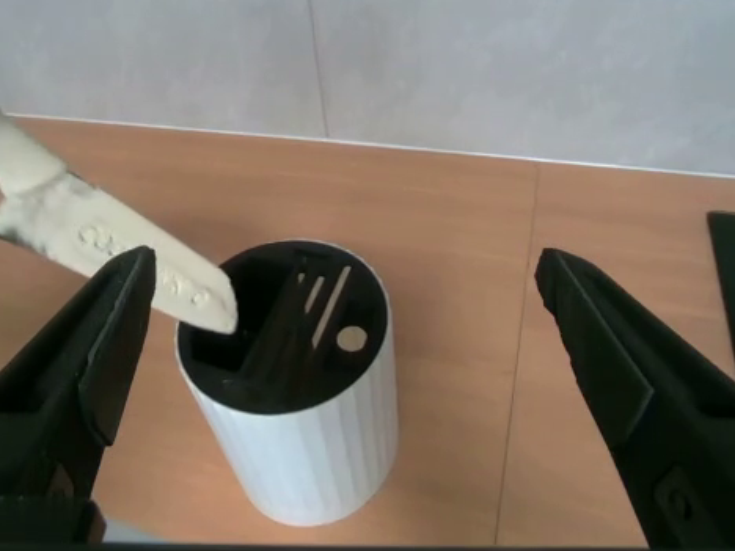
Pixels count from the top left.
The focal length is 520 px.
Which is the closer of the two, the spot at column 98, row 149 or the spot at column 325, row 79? The spot at column 325, row 79
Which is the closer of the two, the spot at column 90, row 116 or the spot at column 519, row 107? The spot at column 519, row 107
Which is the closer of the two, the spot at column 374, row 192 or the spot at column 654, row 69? The spot at column 654, row 69
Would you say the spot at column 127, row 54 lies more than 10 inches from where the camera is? Yes
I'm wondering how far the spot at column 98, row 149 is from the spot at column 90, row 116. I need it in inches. 2.3 inches
